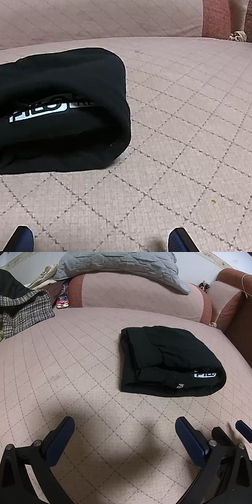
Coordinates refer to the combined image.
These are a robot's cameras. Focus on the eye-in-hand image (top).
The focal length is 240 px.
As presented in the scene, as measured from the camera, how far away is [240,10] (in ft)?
1.841

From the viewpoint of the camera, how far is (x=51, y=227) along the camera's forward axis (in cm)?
13.7

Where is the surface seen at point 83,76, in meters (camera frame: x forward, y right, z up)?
(0.173, -0.031, 0.038)

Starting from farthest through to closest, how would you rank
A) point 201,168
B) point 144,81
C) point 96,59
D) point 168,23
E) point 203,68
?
point 168,23 > point 203,68 > point 144,81 > point 96,59 > point 201,168

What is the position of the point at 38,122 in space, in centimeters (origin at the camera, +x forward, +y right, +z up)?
(15.1, -5.8, 0.4)

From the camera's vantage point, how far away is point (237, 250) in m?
0.120

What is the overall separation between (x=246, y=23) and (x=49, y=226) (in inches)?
27.15

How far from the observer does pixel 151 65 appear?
0.357 m

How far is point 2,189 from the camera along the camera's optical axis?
0.162 metres

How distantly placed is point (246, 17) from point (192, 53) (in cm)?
30.9

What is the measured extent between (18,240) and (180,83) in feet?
0.898

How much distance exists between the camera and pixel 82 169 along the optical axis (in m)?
0.181

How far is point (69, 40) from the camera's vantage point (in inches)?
20.93

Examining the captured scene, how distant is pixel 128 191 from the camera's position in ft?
0.540

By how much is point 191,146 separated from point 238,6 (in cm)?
58.1

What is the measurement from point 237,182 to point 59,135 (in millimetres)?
139

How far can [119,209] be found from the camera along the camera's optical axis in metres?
0.151

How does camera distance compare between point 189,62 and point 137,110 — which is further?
point 189,62

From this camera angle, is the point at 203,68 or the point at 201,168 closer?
the point at 201,168

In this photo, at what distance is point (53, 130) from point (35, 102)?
0.025 meters

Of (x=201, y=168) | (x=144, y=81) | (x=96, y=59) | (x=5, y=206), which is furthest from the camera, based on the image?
(x=144, y=81)

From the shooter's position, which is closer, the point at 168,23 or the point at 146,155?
the point at 146,155

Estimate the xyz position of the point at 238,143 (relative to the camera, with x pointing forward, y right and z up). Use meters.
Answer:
(0.209, 0.108, -0.013)
